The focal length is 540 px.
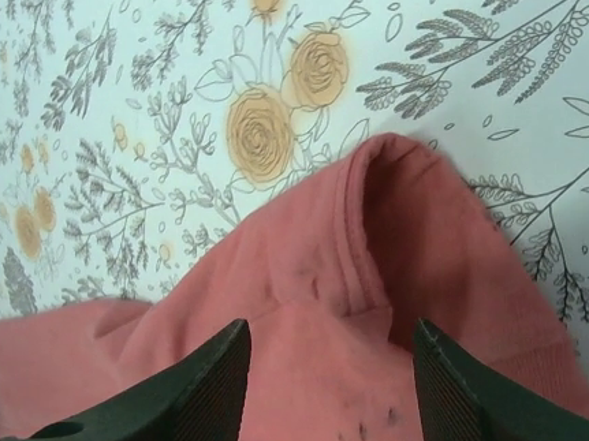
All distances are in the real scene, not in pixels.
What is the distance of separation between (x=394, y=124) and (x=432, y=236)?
40 millimetres

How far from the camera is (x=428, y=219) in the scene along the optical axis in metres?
0.169

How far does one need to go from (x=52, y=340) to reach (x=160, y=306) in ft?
0.620

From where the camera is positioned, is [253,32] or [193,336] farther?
[193,336]

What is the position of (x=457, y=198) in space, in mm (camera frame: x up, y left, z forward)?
(7, -50, 162)

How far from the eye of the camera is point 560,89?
14.2 cm

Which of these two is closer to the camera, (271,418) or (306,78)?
(306,78)

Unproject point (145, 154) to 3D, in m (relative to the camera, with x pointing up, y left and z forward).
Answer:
(0.033, 0.076, 0.285)

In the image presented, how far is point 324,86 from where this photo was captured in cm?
19.8

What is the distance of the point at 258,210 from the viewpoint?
20.8 centimetres

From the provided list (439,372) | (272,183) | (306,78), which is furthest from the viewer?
(272,183)

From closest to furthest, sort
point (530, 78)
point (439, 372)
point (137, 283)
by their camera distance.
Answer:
point (439, 372), point (530, 78), point (137, 283)

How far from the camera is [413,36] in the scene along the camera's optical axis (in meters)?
0.170

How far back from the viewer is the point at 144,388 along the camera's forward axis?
0.096 meters

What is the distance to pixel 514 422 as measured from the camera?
0.074 meters

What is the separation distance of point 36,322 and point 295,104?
0.306 meters

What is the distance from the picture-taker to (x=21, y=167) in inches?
15.58

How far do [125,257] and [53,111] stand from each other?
4.18 inches

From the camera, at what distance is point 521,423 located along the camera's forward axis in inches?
2.90

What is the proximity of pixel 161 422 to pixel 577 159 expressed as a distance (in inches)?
4.87

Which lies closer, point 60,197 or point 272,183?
point 272,183

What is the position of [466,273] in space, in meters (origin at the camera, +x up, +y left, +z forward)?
(-0.016, -0.053, 0.161)

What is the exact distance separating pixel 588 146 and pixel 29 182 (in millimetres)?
365
